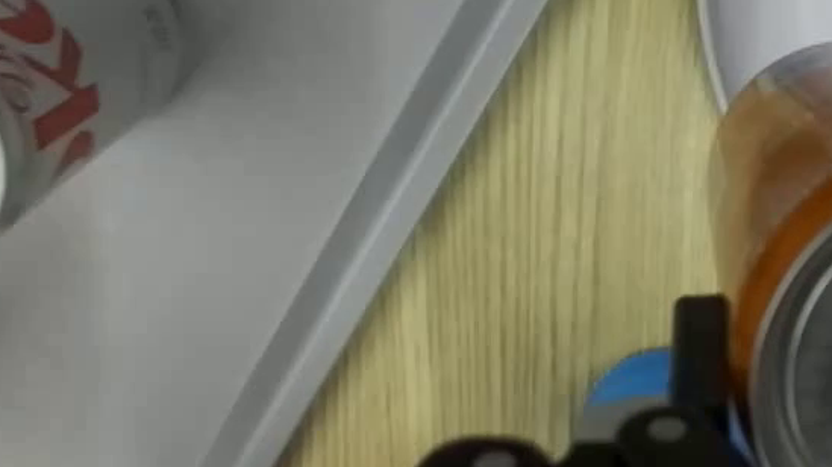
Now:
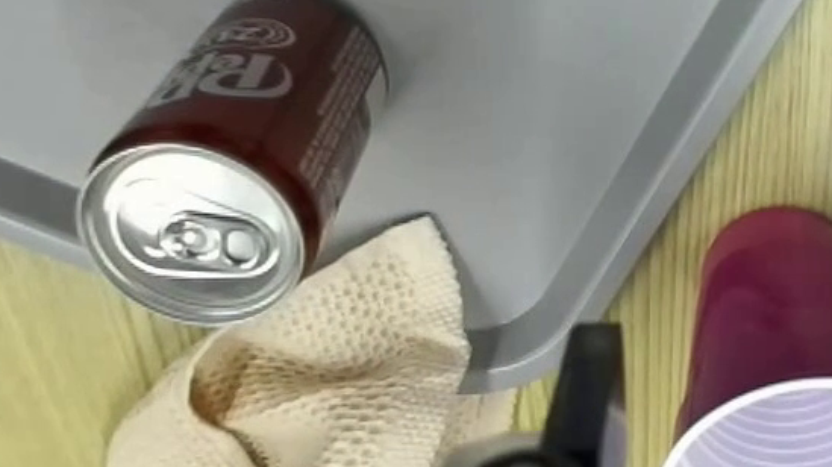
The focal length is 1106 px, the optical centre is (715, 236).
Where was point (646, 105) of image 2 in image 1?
[229, 396]
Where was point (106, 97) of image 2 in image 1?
out of view
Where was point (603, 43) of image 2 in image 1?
[177, 333]
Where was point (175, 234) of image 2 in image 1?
out of view
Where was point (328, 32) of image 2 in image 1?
out of view
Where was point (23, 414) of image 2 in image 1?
out of view
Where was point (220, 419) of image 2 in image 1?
out of view
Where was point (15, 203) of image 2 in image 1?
out of view
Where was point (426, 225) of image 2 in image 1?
out of view
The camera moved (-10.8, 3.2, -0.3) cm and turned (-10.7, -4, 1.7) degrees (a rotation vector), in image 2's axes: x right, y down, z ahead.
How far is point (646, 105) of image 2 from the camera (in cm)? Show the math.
Same point in image 1: (229, 396)
Lens distortion: small
Without the rotation = (229, 396) rotated by (10.7, 4, -1.7) degrees = (325, 199)
Disparity in x = 325 − 646 = -321 px
Pixels from centre = 325 − 715 = -390 px
Depth = (focal length × move right − pixels from centre × move ahead) / disparity = (1106 × (-10.8) − (-390) × (-0.3)) / (-321) = (-11944.8 − 117) / (-321) = -12061.8 / (-321) = 37.6 cm
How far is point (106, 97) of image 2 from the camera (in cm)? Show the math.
Same point in image 1: out of view, so can't triangulate
Depth ≈ 36.7 cm
